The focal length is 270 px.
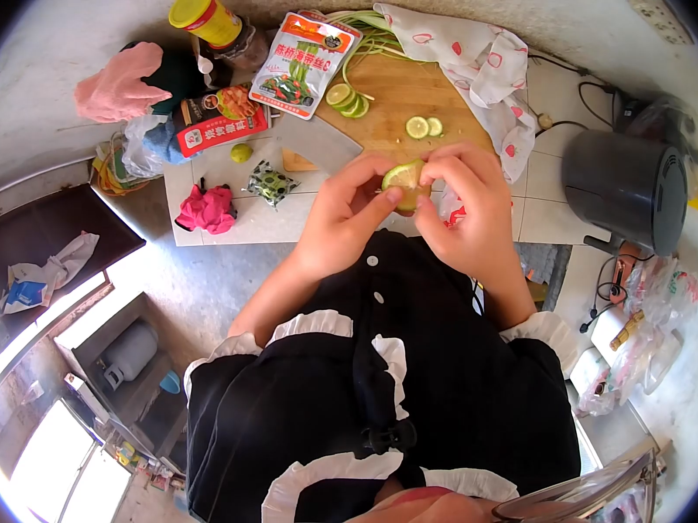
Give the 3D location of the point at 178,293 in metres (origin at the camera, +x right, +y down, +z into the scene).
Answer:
(-1.311, 0.241, 1.750)

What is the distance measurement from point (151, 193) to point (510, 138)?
6.515 feet

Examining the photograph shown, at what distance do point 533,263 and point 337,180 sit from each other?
0.904 m

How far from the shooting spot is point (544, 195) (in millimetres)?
525

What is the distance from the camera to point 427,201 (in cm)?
21.0

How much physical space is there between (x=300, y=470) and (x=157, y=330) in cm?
249.9

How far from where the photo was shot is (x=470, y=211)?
180 millimetres

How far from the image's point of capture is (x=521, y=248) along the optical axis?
0.872 m

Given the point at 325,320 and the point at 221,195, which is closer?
the point at 325,320

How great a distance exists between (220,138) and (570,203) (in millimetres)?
835

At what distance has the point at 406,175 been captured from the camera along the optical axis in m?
0.207

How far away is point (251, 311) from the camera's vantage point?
0.298 meters

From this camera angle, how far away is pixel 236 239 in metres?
0.615

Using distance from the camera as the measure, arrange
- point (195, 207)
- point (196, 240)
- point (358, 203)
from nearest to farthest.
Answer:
point (358, 203) < point (195, 207) < point (196, 240)

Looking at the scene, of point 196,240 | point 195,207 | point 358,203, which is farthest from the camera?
point 196,240

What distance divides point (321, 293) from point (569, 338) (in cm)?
33.4

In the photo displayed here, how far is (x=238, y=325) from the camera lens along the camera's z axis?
0.312 metres

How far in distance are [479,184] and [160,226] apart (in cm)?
202.1

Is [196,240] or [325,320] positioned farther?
[196,240]

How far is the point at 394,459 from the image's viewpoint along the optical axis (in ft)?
0.460

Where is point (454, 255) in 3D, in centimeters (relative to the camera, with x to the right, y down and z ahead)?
(8.3, -0.5, 19.9)

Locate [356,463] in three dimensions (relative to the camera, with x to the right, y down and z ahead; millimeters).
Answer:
(5, 131, 137)

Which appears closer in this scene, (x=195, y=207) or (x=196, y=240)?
(x=195, y=207)
